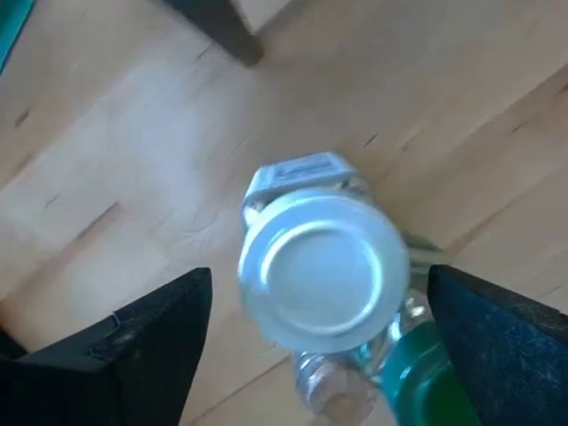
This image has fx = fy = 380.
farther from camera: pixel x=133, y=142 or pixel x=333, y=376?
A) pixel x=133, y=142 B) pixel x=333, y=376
A
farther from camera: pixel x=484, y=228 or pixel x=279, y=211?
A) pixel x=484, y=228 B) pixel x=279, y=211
A
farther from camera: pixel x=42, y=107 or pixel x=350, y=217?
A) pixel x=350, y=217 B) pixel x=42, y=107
B
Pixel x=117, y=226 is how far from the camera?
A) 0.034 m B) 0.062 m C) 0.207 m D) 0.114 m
C
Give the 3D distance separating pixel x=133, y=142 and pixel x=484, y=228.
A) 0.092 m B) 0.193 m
B
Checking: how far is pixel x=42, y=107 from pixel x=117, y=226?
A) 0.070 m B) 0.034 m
A
